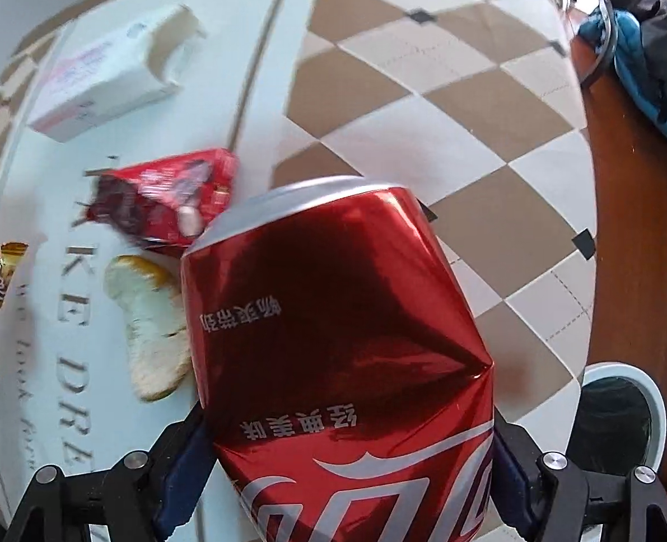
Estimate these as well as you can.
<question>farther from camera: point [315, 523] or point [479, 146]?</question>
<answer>point [479, 146]</answer>
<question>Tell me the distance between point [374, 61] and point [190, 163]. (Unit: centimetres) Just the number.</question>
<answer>9.9</answer>
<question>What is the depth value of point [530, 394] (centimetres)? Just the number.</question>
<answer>12.1</answer>
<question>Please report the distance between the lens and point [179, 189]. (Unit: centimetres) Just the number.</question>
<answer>12.5</answer>
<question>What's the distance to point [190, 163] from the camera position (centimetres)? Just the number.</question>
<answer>13.2</answer>
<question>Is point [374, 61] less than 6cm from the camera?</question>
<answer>No</answer>
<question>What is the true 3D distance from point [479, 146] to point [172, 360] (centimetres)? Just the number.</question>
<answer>16.2</answer>
